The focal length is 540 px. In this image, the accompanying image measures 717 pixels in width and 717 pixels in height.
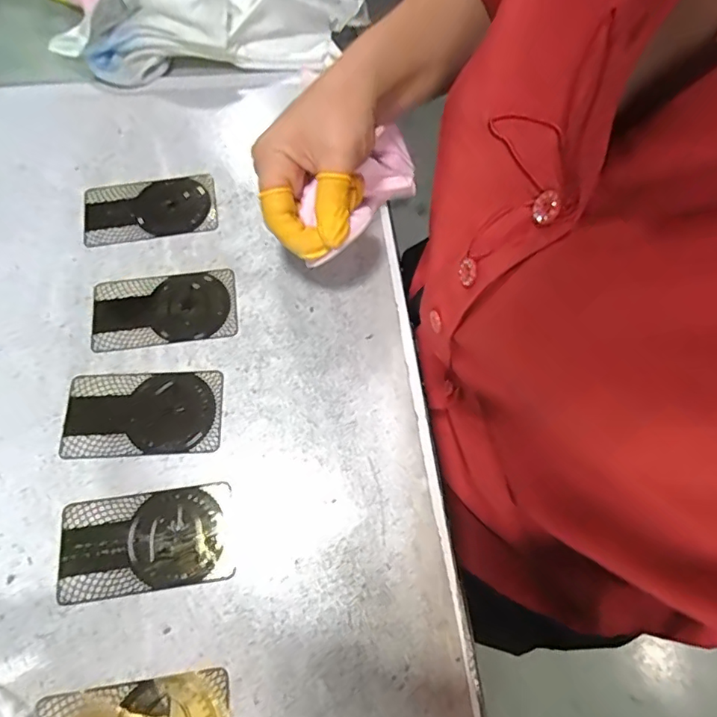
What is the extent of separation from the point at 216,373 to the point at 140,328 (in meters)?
0.056

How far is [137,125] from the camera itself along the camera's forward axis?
0.395m

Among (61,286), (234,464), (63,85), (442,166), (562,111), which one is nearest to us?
(562,111)

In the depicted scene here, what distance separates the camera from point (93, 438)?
11.65 inches

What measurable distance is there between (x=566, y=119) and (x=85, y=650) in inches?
12.13

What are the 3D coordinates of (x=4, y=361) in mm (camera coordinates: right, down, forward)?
(-208, 2, 315)

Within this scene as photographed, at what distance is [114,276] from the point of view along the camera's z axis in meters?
0.343

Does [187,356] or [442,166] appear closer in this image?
[442,166]

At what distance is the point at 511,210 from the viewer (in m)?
0.211

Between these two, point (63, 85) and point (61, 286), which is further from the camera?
point (63, 85)

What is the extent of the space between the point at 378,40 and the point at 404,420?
0.737 ft

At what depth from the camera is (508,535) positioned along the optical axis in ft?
1.242

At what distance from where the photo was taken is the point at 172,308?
1.087 ft

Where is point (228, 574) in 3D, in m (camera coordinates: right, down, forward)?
(-0.066, 0.109, 0.269)

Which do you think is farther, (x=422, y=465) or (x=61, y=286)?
(x=61, y=286)

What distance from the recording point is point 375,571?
27.1 centimetres

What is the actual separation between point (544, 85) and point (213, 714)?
0.978 feet

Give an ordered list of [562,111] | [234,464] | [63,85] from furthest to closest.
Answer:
1. [63,85]
2. [234,464]
3. [562,111]

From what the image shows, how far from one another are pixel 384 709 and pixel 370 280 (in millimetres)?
232

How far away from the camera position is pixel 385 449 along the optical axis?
0.297 metres

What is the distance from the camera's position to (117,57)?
0.400m

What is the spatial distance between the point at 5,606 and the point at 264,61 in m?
0.400

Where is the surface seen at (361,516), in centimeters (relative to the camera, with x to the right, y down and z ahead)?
(0.2, 8.3, 28.2)
